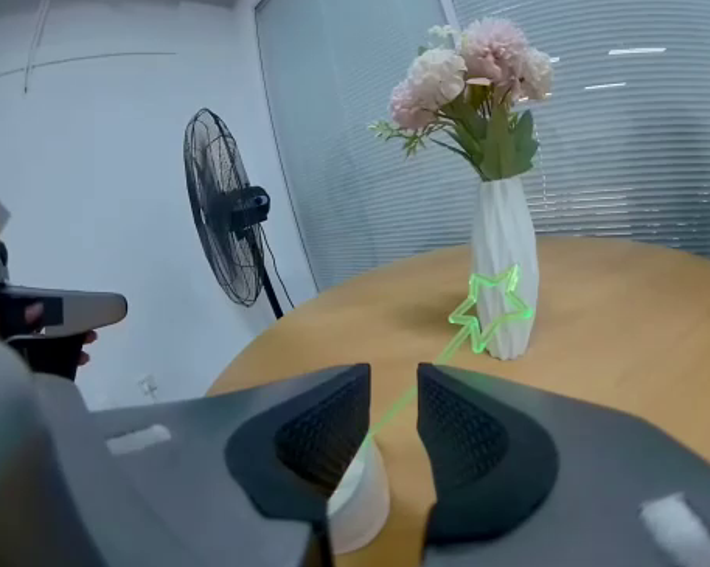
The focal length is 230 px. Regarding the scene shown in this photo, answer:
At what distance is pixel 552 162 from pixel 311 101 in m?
1.099

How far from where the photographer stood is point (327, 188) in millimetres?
1139

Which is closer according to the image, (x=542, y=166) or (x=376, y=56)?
(x=542, y=166)

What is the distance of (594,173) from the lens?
0.421 meters

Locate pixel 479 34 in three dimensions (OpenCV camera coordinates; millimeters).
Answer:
(87, -184, 100)

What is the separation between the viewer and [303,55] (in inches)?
34.04

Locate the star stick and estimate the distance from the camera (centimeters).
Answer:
[491,311], 22.7 centimeters

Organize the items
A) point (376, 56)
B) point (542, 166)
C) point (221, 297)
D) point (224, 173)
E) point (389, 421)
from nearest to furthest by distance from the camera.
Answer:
point (389, 421) → point (542, 166) → point (376, 56) → point (224, 173) → point (221, 297)

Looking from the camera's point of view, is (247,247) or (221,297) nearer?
(247,247)

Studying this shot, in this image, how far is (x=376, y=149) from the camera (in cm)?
86.8

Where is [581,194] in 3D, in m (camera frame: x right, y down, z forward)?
(0.675, -0.245, 0.474)

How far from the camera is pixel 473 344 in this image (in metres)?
0.295

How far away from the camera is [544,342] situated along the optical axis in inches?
9.65

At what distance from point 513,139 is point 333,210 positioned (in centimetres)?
108.4

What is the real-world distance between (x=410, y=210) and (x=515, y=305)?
76.2 centimetres

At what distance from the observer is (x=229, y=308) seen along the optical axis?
1.389 m

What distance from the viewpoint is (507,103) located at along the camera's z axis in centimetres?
12.8

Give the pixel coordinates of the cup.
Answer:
(359, 504)

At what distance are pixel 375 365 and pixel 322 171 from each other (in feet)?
3.473
